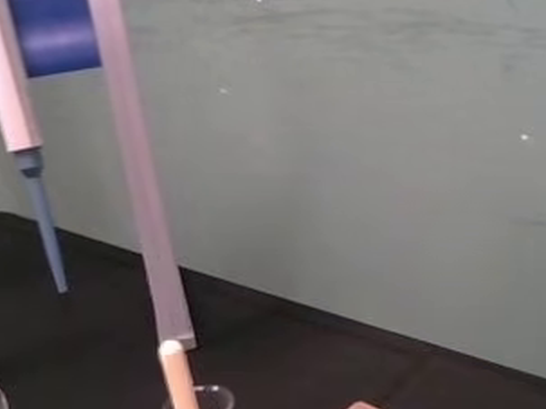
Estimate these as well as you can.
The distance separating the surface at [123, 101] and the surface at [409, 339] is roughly 26 centimeters.
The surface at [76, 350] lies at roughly 55 centimeters from the camera.
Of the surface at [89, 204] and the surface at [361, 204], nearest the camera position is the surface at [361, 204].
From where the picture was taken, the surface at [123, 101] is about 49 centimeters away.
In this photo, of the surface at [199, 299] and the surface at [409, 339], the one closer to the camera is the surface at [409, 339].
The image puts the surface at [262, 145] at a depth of 92 centimeters.
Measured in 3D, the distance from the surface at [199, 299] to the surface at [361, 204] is 31 centimeters.
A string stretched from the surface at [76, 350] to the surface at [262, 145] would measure 44 centimeters.
